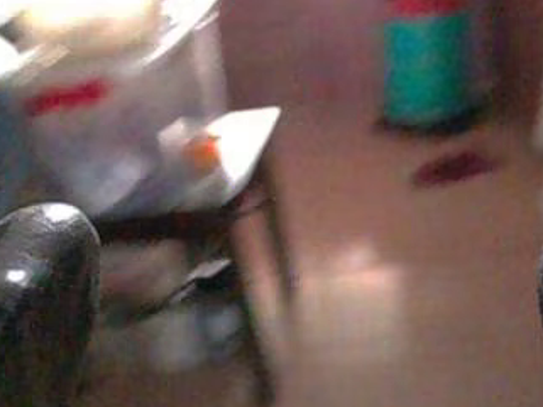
Distance, the spot at pixel (56, 309) to the spot at pixel (63, 161)? Answer in inches. A rough figure will do. Tell me briefly.
I get 37 inches.

Figure out whether the spot at pixel (58, 341) or the spot at pixel (207, 125) is nearer the camera. Tell me briefly.
The spot at pixel (58, 341), I think.

Depth estimate for the spot at pixel (210, 215), please. Answer in inches. A rough figure will do. Tell me briefly.
Its depth is about 41 inches.

How much distance separates the camera from the spot at pixel (56, 309)? Answer in inches. A rough figure will do. Tell me briefly.
Roughly 3 inches from the viewpoint.

Please tell me whether the spot at pixel (7, 323) or the spot at pixel (104, 200) is farther from the camera. Tell me briefly.
The spot at pixel (104, 200).

Camera distance of the spot at pixel (63, 161)? Answer in inches. A rough figure will do. Tell me briefly.
Looks like 39 inches.

Calculate the distance from the spot at pixel (7, 323) to the spot at pixel (104, 200). Answer in inches. A rough figure will do. Tell me briefly.
I'd say 39 inches.

